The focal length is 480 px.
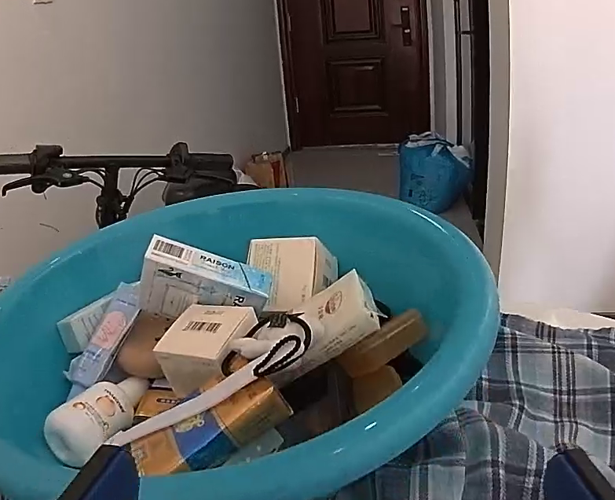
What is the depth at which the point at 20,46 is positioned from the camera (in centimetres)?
104.4

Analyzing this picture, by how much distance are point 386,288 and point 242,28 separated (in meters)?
2.956

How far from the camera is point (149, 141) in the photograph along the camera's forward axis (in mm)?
1812

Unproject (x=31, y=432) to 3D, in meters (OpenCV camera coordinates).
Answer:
(-0.177, 0.108, 0.252)

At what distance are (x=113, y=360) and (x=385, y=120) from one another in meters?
3.945

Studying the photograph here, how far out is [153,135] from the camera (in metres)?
1.842

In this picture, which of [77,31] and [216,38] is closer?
[77,31]

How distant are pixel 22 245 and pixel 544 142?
149.0cm

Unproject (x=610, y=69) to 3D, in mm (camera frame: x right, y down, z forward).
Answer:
(877, -567, 1158)

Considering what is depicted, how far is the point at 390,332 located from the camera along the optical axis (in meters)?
0.289

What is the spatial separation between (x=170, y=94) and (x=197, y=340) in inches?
75.18

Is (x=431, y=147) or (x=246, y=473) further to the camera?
(x=431, y=147)

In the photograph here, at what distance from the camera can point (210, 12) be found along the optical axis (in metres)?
2.375

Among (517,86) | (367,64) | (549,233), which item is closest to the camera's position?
(517,86)

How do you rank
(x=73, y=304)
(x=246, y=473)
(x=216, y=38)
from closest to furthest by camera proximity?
(x=246, y=473), (x=73, y=304), (x=216, y=38)

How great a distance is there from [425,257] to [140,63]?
5.649 ft

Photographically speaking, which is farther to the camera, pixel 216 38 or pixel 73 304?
pixel 216 38

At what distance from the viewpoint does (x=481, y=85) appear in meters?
2.240

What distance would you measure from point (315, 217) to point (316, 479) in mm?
286

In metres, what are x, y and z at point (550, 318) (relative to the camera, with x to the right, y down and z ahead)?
(0.214, 0.056, 0.384)

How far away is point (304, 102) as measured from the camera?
13.284ft

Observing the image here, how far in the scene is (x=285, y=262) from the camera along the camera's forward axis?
36.7 centimetres

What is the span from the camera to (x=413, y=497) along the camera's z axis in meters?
0.208
